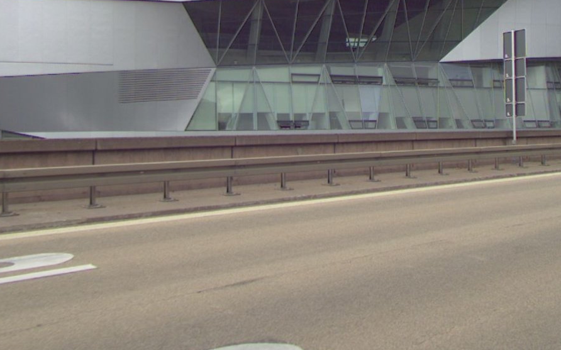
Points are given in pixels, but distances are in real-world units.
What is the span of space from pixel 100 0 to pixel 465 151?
32.6 metres

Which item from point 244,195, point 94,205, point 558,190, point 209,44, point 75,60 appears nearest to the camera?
point 94,205

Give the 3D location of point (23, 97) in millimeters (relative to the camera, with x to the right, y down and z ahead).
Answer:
(-17235, -5033, 41295)

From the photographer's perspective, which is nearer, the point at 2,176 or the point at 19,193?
the point at 2,176

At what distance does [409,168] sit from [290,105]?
3210 cm

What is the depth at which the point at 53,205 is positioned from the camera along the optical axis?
9630 mm

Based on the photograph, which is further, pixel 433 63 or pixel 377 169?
pixel 433 63

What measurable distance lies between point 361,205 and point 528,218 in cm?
258

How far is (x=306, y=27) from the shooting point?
4768 centimetres

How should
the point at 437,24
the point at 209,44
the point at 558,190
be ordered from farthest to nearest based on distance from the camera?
the point at 437,24 > the point at 209,44 > the point at 558,190

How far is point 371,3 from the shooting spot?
49.2 m

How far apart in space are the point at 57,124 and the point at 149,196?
34.9m

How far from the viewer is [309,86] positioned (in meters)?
48.9

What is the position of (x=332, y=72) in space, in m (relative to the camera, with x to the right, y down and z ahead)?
(4.18, -7.92, 49.75)

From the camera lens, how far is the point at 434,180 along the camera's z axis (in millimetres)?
14172

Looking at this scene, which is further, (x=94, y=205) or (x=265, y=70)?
(x=265, y=70)

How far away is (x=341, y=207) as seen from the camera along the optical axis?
34.2 feet

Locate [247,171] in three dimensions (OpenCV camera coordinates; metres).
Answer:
(-0.59, -0.06, 11.27)

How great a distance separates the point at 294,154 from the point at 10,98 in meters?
34.8

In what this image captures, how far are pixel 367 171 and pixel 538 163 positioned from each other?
683 centimetres

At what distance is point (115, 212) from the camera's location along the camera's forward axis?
9.15 metres

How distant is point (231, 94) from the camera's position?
4650cm

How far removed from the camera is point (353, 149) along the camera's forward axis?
15060 millimetres
